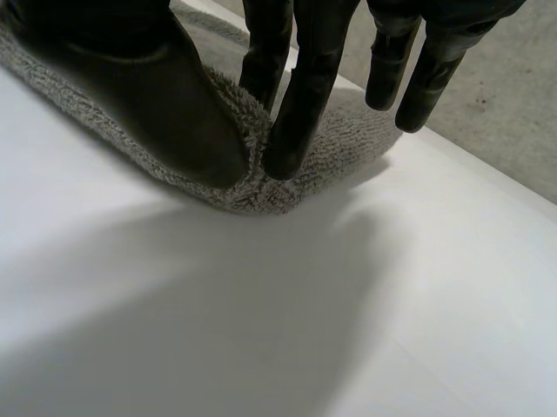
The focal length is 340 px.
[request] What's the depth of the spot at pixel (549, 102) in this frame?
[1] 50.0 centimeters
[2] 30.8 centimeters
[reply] 1
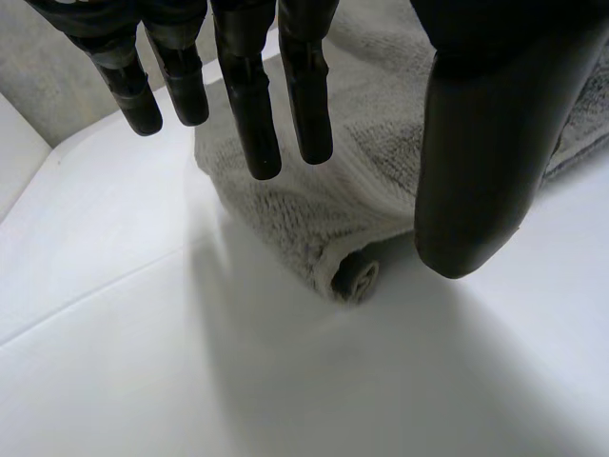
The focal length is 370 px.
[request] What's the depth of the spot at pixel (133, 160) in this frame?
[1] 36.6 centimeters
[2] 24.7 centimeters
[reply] 1
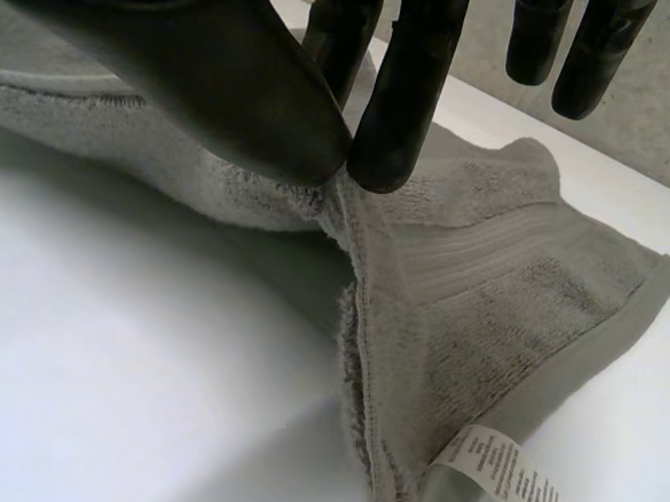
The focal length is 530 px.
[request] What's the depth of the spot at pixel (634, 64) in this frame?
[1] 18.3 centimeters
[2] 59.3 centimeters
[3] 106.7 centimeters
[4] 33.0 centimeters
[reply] 2
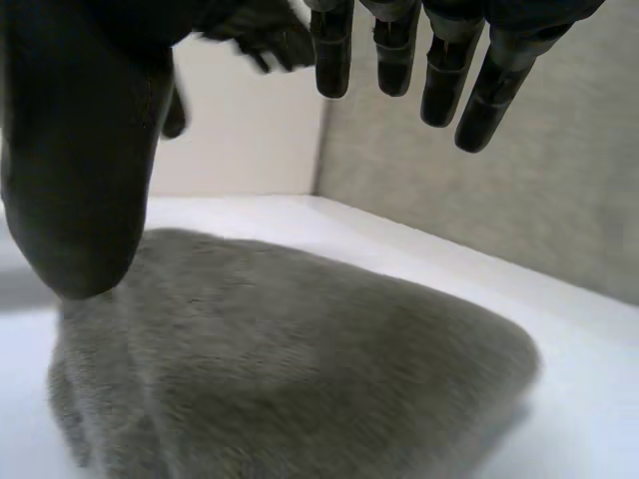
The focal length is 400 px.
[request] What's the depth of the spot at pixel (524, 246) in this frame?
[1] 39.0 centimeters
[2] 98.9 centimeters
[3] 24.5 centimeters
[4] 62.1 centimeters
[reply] 4
